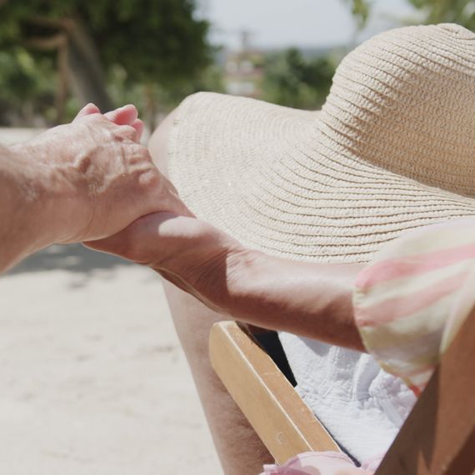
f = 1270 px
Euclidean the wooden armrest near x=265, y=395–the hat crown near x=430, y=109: 32 cm
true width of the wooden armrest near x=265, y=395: 5 cm
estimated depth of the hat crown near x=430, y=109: 117 cm
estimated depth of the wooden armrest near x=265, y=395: 107 cm
